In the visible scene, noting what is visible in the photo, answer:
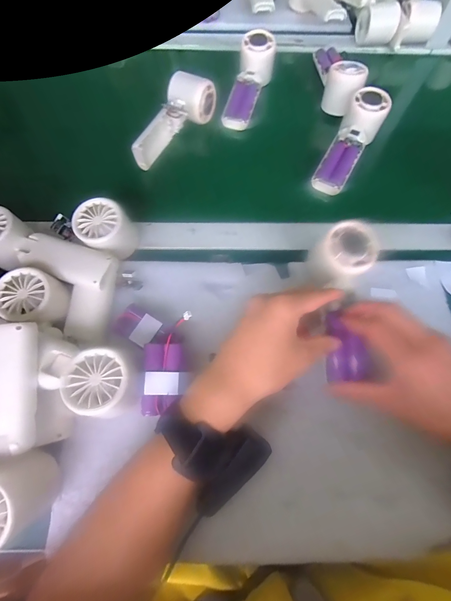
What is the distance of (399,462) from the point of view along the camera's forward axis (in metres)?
0.244

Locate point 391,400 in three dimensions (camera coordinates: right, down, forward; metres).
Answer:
(0.147, 0.088, 0.243)

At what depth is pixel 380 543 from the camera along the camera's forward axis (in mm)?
230

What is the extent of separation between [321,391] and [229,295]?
0.139 metres

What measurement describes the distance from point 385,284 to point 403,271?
2.6cm

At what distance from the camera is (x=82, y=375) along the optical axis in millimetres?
227

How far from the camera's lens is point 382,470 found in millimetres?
246

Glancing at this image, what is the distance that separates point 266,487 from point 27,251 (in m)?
0.338

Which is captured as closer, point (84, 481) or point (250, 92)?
point (84, 481)

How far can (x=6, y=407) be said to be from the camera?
0.725 ft

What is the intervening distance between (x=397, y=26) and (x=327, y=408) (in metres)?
0.659

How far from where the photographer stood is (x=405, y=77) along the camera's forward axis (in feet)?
1.858

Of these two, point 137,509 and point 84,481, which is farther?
point 84,481

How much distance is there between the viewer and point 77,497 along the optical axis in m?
0.241

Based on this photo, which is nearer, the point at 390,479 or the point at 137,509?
the point at 137,509

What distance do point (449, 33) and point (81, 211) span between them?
2.327 ft

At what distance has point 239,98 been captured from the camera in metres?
0.435

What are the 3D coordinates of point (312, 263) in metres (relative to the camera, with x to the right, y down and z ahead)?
(0.103, -0.044, 0.326)

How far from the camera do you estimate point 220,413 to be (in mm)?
199

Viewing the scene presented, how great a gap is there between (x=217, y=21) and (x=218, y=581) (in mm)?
874

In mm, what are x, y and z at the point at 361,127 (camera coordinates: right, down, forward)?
(193, -246, 389)

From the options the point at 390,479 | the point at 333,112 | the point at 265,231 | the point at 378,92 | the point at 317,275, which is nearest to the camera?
the point at 390,479

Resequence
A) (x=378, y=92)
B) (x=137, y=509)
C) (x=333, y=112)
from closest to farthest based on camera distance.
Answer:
(x=137, y=509), (x=378, y=92), (x=333, y=112)
